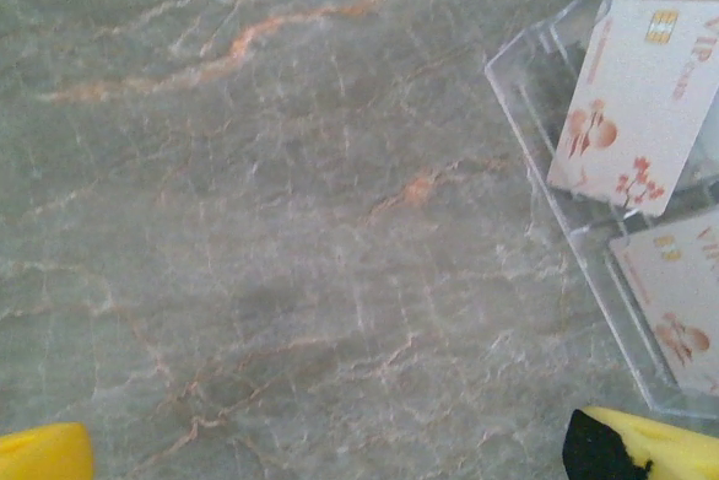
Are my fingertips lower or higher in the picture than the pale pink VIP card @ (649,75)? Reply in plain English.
The fingertips are lower in the picture.
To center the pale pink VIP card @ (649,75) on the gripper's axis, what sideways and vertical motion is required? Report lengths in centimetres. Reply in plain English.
The alignment correction needed for the pale pink VIP card @ (649,75) in the gripper frame is 13.8 centimetres to the right and 5.2 centimetres up.
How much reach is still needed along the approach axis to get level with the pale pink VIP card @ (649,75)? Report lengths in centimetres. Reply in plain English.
To be level with the pale pink VIP card @ (649,75), the gripper must still advance 15.2 centimetres.
